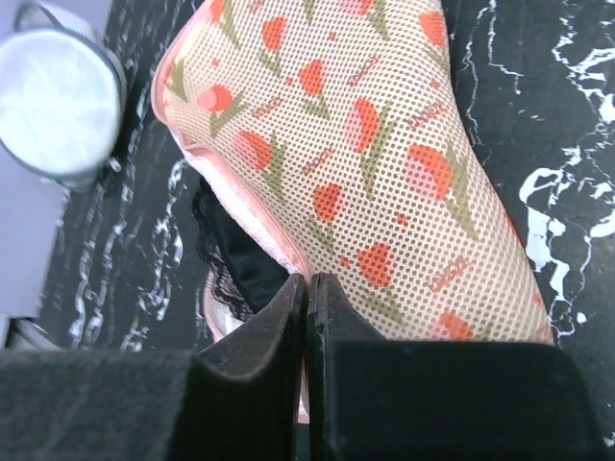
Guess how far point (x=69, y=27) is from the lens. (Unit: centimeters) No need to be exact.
Point (x=69, y=27) appears at a camera distance of 46cm.

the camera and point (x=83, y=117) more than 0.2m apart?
yes

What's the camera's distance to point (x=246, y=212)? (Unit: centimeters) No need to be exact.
The camera is separated from point (x=246, y=212) by 19cm.

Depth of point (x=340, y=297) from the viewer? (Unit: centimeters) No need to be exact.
From the viewpoint of this photo, point (x=340, y=297) is 11cm away.

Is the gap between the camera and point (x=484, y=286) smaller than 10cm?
no

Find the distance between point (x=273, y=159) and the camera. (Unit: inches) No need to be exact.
The z-distance from the camera to point (x=273, y=159) is 9in.

